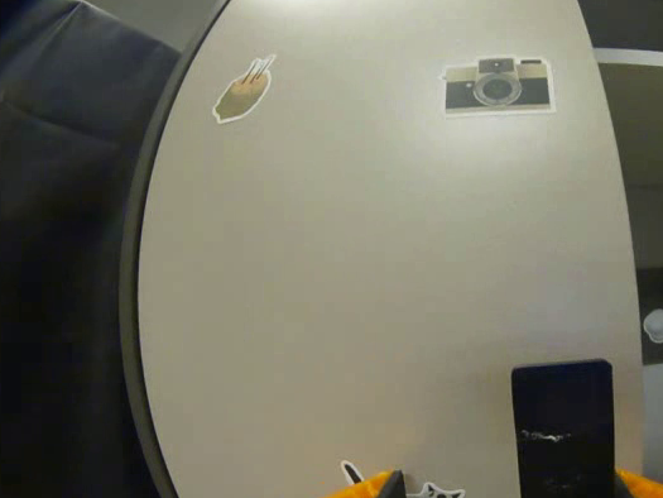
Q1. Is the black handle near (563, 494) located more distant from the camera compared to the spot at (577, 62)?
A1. No.

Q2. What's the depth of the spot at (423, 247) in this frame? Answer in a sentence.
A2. The z-distance from the camera to the spot at (423, 247) is 146 millimetres.

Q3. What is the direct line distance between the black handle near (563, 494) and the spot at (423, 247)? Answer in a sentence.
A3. The distance of the black handle near (563, 494) from the spot at (423, 247) is about 113 millimetres.

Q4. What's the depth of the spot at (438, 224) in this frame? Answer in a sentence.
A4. The estimated depth of the spot at (438, 224) from the camera is 146 millimetres.

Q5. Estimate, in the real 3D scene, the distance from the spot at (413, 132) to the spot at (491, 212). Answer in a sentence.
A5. Measured in 3D, the distance from the spot at (413, 132) to the spot at (491, 212) is 51 millimetres.

